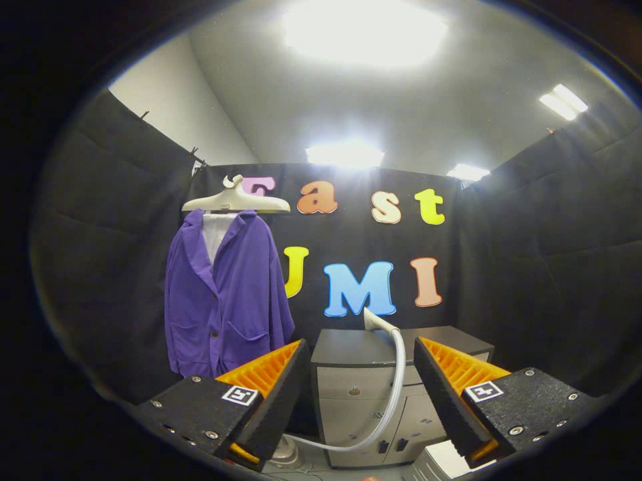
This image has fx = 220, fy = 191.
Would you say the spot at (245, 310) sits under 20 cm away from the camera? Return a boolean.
false

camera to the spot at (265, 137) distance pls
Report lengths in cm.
275.1 cm

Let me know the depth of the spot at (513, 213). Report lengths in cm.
71.1 cm

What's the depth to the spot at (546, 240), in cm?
50.1 cm

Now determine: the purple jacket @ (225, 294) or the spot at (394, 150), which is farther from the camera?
the spot at (394, 150)

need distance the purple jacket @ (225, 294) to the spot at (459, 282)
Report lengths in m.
1.075 m

